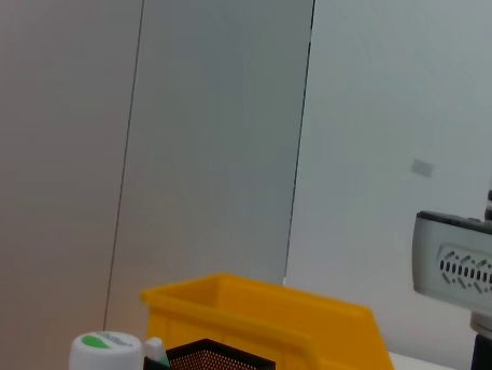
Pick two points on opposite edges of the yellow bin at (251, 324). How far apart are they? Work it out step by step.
Actual size ~ 24.1 cm
Edges: (142, 299), (386, 349)
Apparent size = sqrt((386 - 142)**2 + (349 - 299)**2) = 249 px
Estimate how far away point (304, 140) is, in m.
1.03
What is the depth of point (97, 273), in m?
0.66
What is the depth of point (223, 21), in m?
0.82
